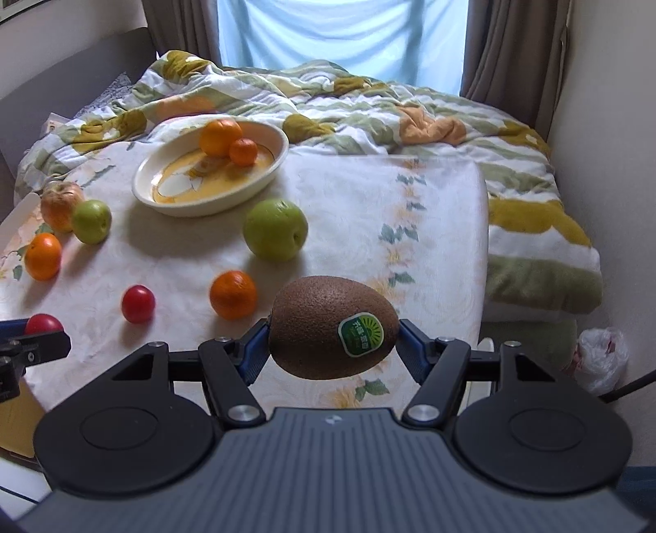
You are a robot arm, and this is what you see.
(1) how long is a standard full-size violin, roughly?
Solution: about 60 cm
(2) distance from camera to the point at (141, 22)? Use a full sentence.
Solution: Measured from the camera, the point at (141, 22) is 1121 mm away.
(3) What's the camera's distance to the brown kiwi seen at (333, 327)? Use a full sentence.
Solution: Relative to the camera, the brown kiwi seen at (333, 327) sits at a depth of 113 mm.
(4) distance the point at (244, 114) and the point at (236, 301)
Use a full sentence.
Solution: A string stretched from the point at (244, 114) to the point at (236, 301) would measure 853 mm.
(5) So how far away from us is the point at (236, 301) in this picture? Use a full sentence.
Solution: The distance from the camera to the point at (236, 301) is 207 mm.
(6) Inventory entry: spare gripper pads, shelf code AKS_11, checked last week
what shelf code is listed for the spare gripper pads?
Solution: The shelf code is AKS_11.
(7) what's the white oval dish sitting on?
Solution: the table with the floral cloth
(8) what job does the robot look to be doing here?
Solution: It seems to be picking up fruit from the table, maybe to put it in the dish.
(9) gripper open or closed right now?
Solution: closed around a kiwi
